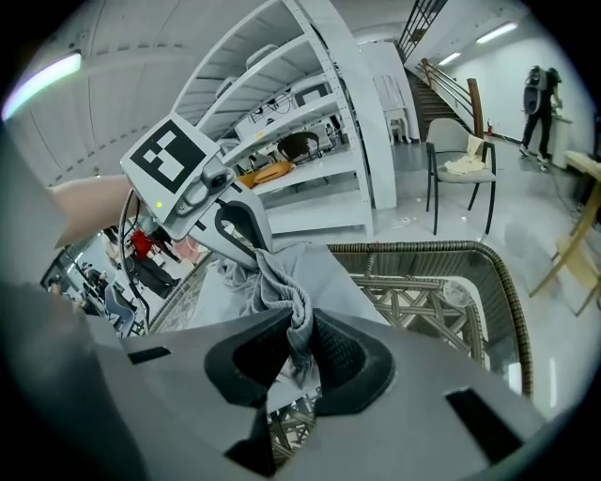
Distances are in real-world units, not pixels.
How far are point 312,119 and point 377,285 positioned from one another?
1.507m

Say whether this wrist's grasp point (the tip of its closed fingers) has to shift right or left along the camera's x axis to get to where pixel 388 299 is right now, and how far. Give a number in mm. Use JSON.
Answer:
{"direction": "right", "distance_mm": 98}

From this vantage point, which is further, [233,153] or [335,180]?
[335,180]

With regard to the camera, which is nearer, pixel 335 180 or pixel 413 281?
pixel 413 281

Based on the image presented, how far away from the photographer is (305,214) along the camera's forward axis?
1494 mm

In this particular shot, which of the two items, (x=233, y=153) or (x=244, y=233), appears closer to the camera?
(x=244, y=233)

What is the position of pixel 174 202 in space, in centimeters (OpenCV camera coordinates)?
(-11.3, -3.3, 9.8)

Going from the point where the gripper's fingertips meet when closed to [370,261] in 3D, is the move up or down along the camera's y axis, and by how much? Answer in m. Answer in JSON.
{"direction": "up", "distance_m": 0.024}

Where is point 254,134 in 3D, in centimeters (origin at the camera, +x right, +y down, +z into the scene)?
(-35.1, -76.7, 86.7)

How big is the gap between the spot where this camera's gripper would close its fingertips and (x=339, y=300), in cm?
6.4

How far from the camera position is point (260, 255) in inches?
6.77

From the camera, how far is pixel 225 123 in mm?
1208

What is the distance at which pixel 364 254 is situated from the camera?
0.613ft

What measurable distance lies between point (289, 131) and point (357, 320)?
5.506ft

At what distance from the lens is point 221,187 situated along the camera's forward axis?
0.145m

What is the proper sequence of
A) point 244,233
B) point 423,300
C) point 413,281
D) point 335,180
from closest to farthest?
point 423,300, point 413,281, point 244,233, point 335,180

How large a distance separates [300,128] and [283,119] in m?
0.625

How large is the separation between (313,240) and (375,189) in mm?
790

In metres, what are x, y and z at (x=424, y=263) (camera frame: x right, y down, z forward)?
(0.153, 0.030, 0.143)

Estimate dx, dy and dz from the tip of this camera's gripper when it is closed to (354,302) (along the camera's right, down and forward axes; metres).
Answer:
(0.063, 0.015, 0.033)

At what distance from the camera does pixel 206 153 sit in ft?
0.364

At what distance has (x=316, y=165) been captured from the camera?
108.3 cm

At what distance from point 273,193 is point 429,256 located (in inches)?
91.80

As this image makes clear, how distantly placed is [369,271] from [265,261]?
132mm

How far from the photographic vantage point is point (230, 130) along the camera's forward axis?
1412mm

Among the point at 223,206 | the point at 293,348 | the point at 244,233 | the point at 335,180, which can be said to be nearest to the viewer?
the point at 293,348

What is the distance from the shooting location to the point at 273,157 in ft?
10.639
